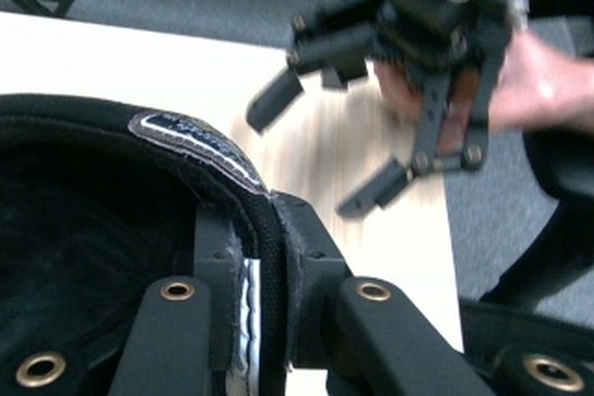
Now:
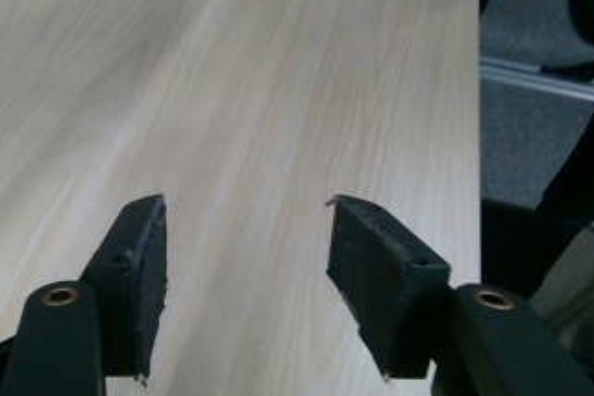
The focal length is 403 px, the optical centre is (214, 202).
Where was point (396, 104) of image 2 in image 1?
hidden
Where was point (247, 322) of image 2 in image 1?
out of view
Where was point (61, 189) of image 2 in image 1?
out of view
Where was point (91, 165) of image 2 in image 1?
out of view
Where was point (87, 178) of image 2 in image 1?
out of view
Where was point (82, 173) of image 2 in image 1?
out of view
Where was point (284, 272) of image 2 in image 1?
out of view
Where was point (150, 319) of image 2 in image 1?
on the gripper
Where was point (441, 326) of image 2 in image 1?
on the gripper
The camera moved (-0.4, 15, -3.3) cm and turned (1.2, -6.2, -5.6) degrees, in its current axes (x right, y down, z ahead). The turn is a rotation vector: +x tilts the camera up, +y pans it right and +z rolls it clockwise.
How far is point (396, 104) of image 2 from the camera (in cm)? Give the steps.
In image 1: hidden, so can't triangulate
Depth by eye ~ 26.6 cm
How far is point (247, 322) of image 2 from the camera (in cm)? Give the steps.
In image 1: out of view, so can't triangulate
Depth by eye ~ 19.5 cm
